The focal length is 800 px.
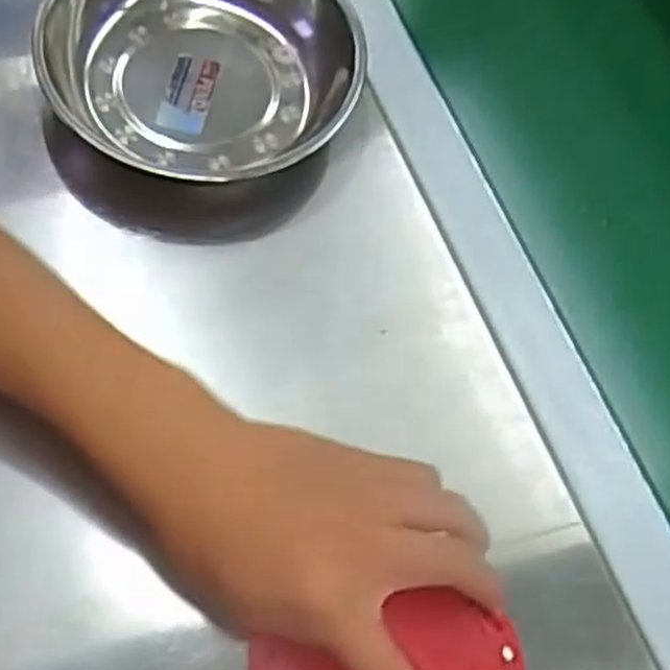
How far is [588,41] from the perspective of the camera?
0.877 m

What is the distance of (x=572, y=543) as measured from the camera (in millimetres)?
419

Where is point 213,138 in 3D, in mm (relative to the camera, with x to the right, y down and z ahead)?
(-76, -116, 481)

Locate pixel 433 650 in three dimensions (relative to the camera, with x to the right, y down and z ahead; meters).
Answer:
(0.040, 0.136, 0.345)

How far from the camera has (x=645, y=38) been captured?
2.757 feet

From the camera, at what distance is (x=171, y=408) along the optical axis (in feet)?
1.086

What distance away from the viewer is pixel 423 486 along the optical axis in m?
0.358

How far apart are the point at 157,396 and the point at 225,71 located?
10.31 inches

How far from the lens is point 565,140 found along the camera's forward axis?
0.984m

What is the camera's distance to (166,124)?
0.481m

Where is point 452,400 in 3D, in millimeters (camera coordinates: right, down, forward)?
(57, 36, 432)

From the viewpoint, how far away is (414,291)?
464 millimetres

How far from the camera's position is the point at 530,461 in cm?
42.9
